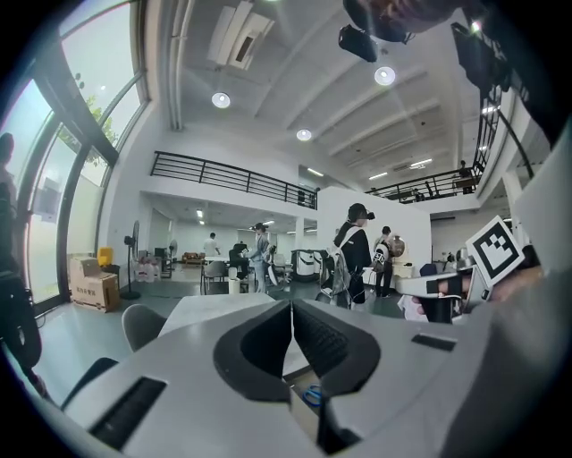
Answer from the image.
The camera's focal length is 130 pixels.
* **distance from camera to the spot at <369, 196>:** 3.54 m
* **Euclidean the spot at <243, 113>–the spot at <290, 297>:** 6.15 m
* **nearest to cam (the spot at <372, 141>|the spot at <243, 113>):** the spot at <243, 113>
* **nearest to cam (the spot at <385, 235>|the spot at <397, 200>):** the spot at <385, 235>
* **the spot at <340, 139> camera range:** 5.13 m
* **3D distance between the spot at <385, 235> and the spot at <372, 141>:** 4.58 m
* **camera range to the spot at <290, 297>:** 2.80 m
